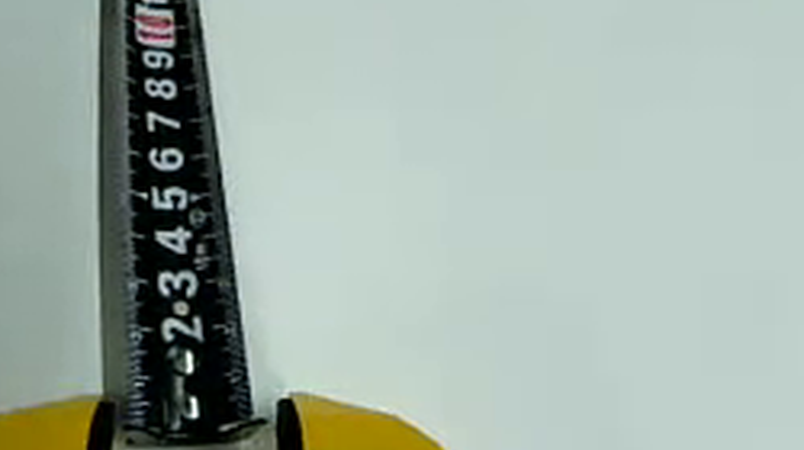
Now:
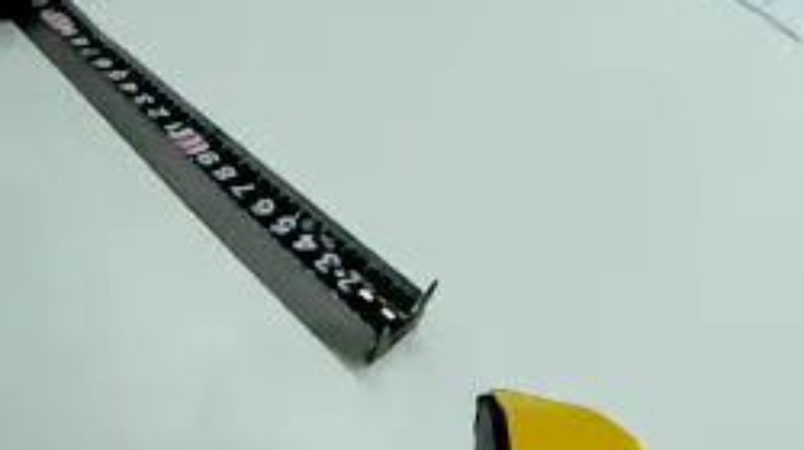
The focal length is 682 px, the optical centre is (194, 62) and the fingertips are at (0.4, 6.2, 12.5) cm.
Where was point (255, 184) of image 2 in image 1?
[182, 124]
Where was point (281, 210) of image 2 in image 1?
[183, 177]
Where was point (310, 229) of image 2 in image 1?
[194, 225]
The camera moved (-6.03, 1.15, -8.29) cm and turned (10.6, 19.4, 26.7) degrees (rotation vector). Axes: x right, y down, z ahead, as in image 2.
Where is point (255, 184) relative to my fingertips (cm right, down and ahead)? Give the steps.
Same point in image 1: (182, 124)
Lens distortion: small
With the camera's turn undone = (182, 124) rotated by (-10.6, -19.4, -26.7) degrees = (8, 314)
Parallax in x = 8 - 255 = -247 px
Pixels from centre = 8 - 194 = -186 px
Depth = (focal length * move right - pixels from centre * move ahead) / parallax = (682 * (-6.03) - (-186) * (-8.29)) / (-247) = (-4112.46 - 1541.94) / (-247) = -5654.4 / (-247) = 22.9 cm
Right of the camera = (x - centre x) * depth / focal length = (255 - 194) * 22.9 / 682 = 2.0 cm
Down from the camera = (y - centre y) * depth / focal length = (184 - 62) * 22.9 / 682 = 4.1 cm
Offset = (right, down, depth) - fingertips = (2.0, 4.1, 22.9) - (0.4, 6.2, 12.5) = (1.6, -2.1, 10.4) cm
Between the fingers? no
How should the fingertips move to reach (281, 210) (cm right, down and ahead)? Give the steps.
Same point in image 1: (183, 177)
Lens distortion: small
With the camera's turn undone = (183, 177) rotated by (-10.6, -19.4, -26.7) degrees = (35, 367)
Parallax in x = 35 - 281 = -246 px
Pixels from centre = 35 - 194 = -159 px
Depth = (focal length * move right - pixels from centre * move ahead) / parallax = (682 * (-6.03) - (-159) * (-8.29)) / (-246) = (-4112.46 - 1318.11) / (-246) = -5430.57 / (-246) = 22.1 cm
Right of the camera = (x - centre x) * depth / focal length = (281 - 194) * 22.1 / 682 = 2.8 cm
Down from the camera = (y - centre y) * depth / focal length = (210 - 62) * 22.1 / 682 = 4.8 cm
Offset = (right, down, depth) - fingertips = (2.8, 4.8, 22.1) - (0.4, 6.2, 12.5) = (2.4, -1.4, 9.6) cm
Between the fingers? no
